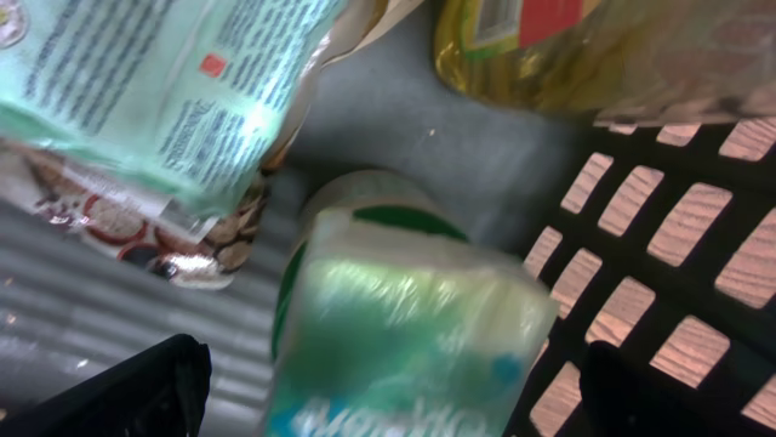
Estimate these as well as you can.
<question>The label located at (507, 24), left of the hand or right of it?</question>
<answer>Hmm, right.</answer>
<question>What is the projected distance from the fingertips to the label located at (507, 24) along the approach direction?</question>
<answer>About 4.3 centimetres, forward only.</answer>
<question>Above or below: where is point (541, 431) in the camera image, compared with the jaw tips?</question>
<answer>Point (541, 431) appears below the jaw tips in the camera image.</answer>
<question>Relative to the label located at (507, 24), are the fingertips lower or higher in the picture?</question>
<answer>In the picture, the fingertips appear lower than the label located at (507, 24).</answer>
